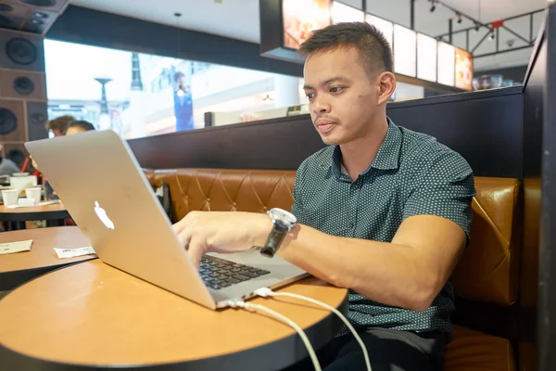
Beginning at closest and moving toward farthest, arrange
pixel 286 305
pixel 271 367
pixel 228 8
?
pixel 271 367 → pixel 286 305 → pixel 228 8

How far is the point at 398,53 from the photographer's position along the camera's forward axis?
4848mm

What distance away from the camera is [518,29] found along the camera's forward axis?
7098 mm

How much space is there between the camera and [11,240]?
1.44m

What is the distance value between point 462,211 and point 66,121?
3.86 meters

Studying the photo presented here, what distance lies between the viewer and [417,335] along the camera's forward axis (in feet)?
3.18

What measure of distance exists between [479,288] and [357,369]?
541mm

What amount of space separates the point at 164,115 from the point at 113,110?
1.31 metres

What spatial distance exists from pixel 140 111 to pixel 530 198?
7.57m

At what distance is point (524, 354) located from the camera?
90 centimetres

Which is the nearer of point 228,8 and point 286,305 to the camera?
point 286,305

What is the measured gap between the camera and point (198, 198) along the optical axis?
255 centimetres

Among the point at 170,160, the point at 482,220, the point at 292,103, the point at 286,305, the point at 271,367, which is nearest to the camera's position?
the point at 271,367

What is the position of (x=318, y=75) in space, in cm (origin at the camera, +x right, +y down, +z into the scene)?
(11, -31, 112)

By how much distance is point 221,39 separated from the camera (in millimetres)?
7402

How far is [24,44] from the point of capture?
578 cm

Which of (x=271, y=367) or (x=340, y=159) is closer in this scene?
(x=271, y=367)

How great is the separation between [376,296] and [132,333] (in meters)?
0.43

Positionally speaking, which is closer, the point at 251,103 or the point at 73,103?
the point at 73,103

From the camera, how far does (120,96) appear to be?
679 cm

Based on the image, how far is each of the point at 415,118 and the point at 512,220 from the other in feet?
2.04

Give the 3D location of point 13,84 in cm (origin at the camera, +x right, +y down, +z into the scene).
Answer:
(-383, -146, 573)

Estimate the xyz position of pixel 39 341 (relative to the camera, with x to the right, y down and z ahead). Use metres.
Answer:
(-0.35, 0.23, 0.59)
